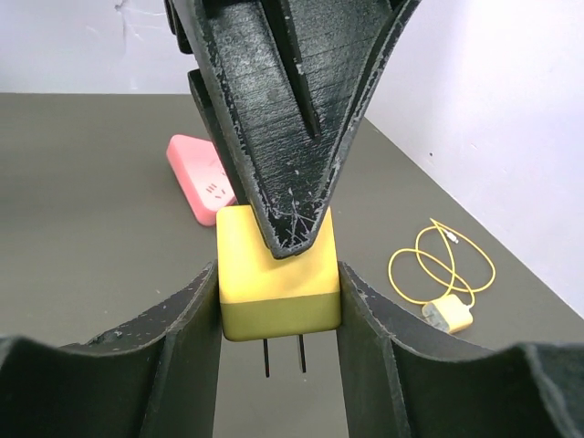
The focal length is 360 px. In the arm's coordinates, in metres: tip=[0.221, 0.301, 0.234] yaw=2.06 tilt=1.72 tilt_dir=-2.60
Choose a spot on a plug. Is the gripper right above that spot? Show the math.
Plug: pixel (447, 314)
Spot straight below the gripper: (282, 270)
Offset right in the image ~ 0.258 m
Offset up in the image ~ 0.149 m (as if seen from straight overhead; perspective puts the point's pixel below the landing spot)
Image right, in the arm's axes = (cos(yaw), sin(yaw)) = (cos(2.06), sin(2.06)) = (-0.470, 0.883)
Image up, in the arm's axes = (-sin(yaw), cos(yaw)) = (-0.883, -0.470)
Move = offset right * image right + offset up * image up = 0.258 * (-0.470, 0.883) + 0.149 * (-0.883, -0.470) = (-0.253, 0.158) m
Goal = tip + move = (0.221, 0.301) + (-0.253, 0.158) = (-0.032, 0.459) m
Length of the move = sqrt((-0.253)**2 + 0.158**2) = 0.298 m
Lined up (within 0.02 m)? 0.298 >= 0.02, so no
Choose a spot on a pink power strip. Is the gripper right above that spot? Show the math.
Pink power strip: pixel (192, 155)
Spot straight below the gripper: (282, 270)
Offset right in the image ~ -0.083 m
Offset up in the image ~ 0.317 m
Image right, in the arm's axes = (cos(yaw), sin(yaw)) = (cos(2.06), sin(2.06)) = (-0.470, 0.883)
Image up, in the arm's axes = (-sin(yaw), cos(yaw)) = (-0.883, -0.470)
Move = offset right * image right + offset up * image up = -0.083 * (-0.470, 0.883) + 0.317 * (-0.883, -0.470) = (-0.241, -0.222) m
Goal = tip + move = (0.221, 0.301) + (-0.241, -0.222) = (-0.020, 0.079) m
Length of the move = sqrt((-0.241)**2 + (-0.222)**2) = 0.328 m
Lined up (within 0.02 m)? 0.328 >= 0.02, so no
